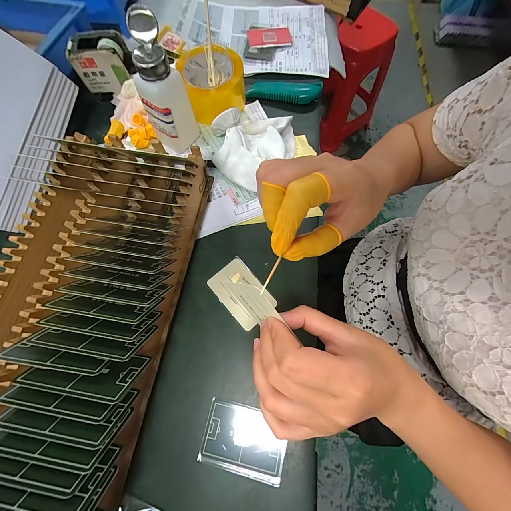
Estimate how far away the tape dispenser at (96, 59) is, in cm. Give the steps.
Endpoints: (102, 29), (102, 99)
Physical size: about 11.6 cm
Apparent size = 99 - 29 = 70 px
Focal length: about 240 px
Depth = focal length * physical size / apparent size = 240 * 11.6 / 70 = 39.8 cm
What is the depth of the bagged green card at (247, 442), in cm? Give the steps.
Endpoints: (204, 432), (286, 452)
Physical size: about 9.0 cm
Apparent size = sqrt((286 - 204)^2 + (452 - 432)^2) = 84 px
Depth = focal length * physical size / apparent size = 240 * 9.0 / 84 = 25.7 cm
